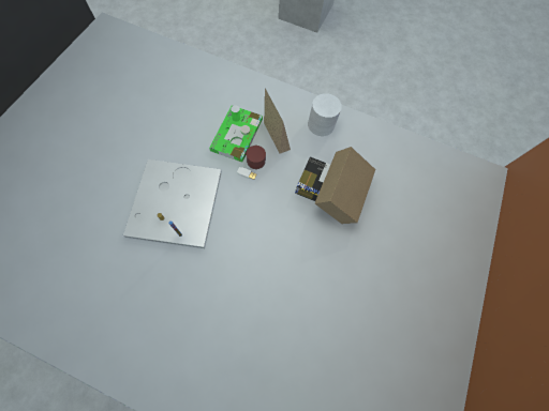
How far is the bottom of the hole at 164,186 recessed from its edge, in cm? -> Roughly 0.5 cm
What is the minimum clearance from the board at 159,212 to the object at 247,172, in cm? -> Roughly 3.1 cm
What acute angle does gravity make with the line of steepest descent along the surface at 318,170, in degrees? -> Roughly 90 deg
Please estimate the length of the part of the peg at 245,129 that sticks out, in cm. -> Roughly 0.7 cm
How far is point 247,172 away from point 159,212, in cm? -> Roughly 18.1 cm
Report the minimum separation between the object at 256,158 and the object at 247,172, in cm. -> Roughly 0.8 cm
